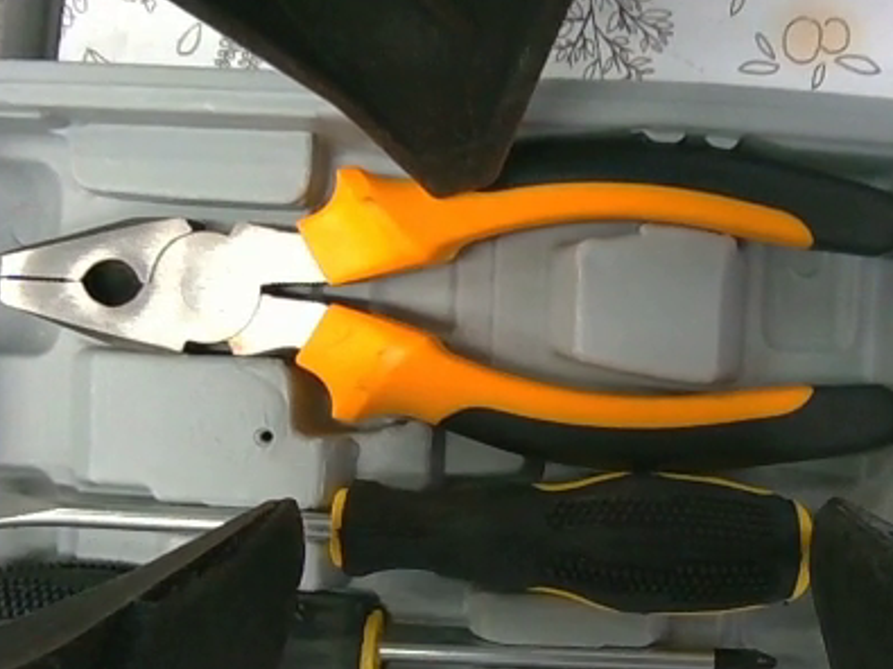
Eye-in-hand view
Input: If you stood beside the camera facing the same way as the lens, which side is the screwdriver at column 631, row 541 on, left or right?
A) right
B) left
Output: A
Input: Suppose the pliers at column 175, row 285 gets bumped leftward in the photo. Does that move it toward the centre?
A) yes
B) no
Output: B
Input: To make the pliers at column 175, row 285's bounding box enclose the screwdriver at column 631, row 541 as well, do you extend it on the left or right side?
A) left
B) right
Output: B
